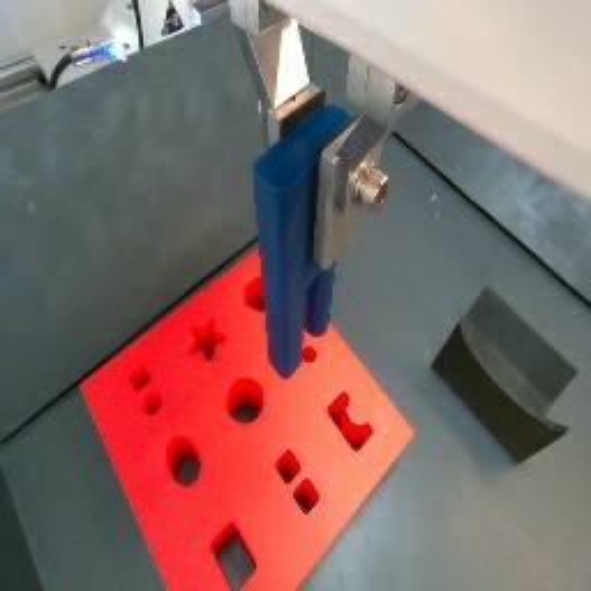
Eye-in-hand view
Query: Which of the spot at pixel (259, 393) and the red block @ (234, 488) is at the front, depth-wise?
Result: red block @ (234, 488)
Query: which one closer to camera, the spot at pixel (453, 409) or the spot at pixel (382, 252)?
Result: spot at pixel (453, 409)
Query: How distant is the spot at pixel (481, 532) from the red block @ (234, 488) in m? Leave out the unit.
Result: 0.251
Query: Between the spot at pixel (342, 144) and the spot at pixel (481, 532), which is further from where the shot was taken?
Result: spot at pixel (481, 532)
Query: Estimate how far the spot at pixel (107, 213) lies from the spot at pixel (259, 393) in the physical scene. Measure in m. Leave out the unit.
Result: 0.220
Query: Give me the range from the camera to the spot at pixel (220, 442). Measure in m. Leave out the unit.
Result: 0.331
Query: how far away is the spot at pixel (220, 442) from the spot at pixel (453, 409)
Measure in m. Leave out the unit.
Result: 0.267
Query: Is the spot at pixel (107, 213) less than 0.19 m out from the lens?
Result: no
